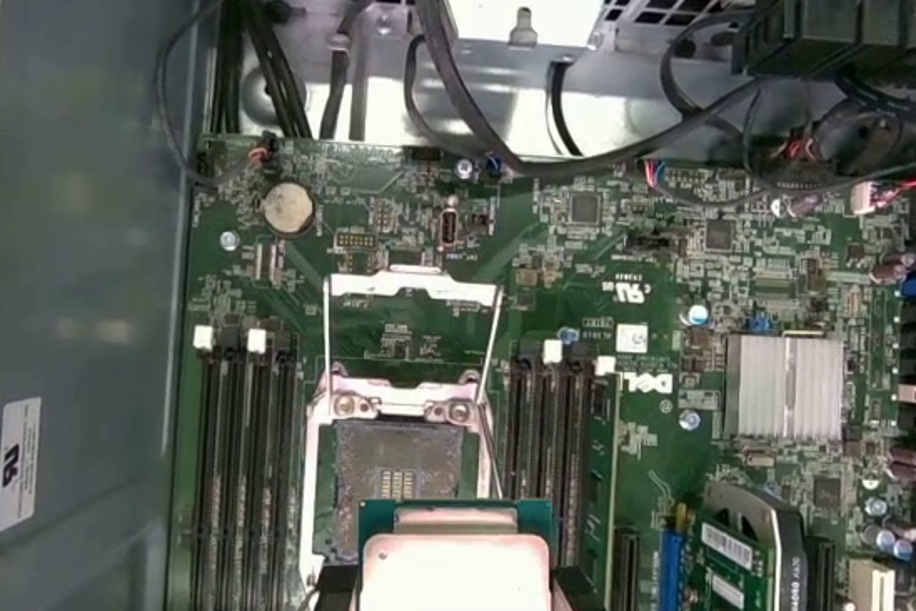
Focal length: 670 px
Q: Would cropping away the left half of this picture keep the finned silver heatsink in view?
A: yes
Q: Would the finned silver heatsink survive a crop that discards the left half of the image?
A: yes
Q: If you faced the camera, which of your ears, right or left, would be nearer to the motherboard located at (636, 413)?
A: left
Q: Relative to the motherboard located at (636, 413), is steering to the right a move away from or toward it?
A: toward
